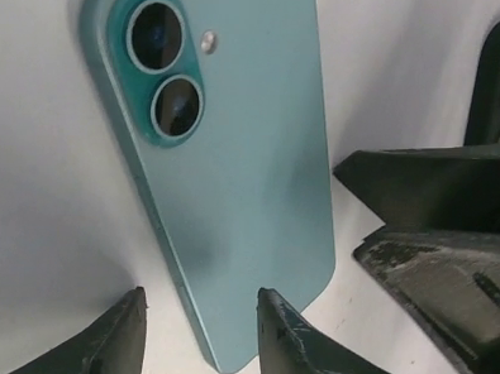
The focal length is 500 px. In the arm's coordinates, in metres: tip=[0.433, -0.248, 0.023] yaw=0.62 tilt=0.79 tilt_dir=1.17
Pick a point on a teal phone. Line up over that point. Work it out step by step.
Teal phone: at (200, 39)
Going straight down, the gripper lands at: (168, 279)
Offset right in the picture ≈ 0.014 m
Offset up in the picture ≈ 0.071 m
Picture right, in the arm's axes = (cos(yaw), sin(yaw)) = (cos(0.62), sin(0.62)) = (0.814, 0.581)
Picture up, in the arm's axes = (-sin(yaw), cos(yaw)) = (-0.581, 0.814)
Move = offset right × picture right + offset up × picture up = 0.014 × (0.814, 0.581) + 0.071 × (-0.581, 0.814) = (-0.030, 0.066) m
Goal = tip + move = (0.433, -0.248) + (-0.030, 0.066) = (0.403, -0.182) m
Distance to move = √((-0.030)² + 0.066²) = 0.072 m
Lined up to begin with (within 0.02 m)? 0.072 ≥ 0.02, so no
